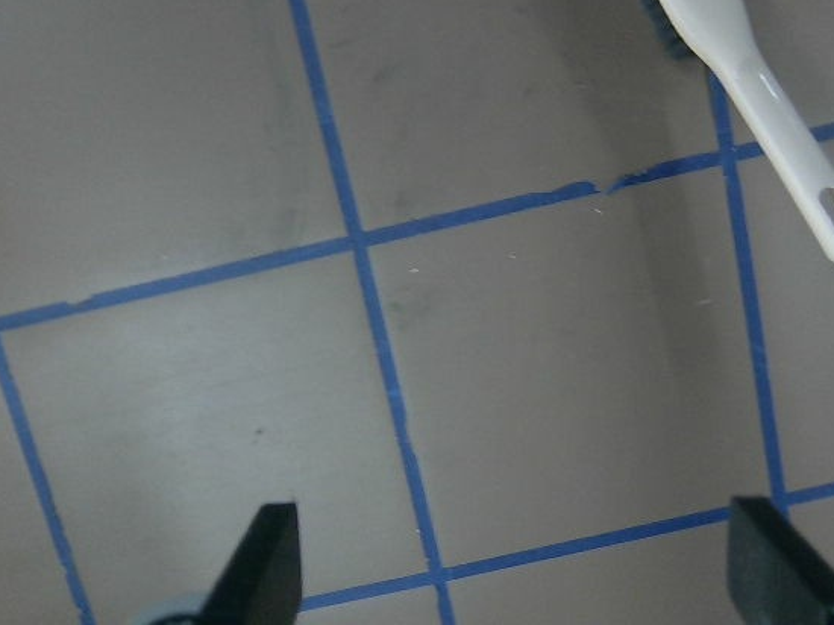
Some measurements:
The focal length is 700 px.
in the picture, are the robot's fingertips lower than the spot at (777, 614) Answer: No.
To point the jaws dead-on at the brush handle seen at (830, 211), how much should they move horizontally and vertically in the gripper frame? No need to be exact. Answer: 183 mm to the right and 65 mm up.
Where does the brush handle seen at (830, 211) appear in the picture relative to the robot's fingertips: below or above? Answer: Above.
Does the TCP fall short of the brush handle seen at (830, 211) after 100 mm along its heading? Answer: yes
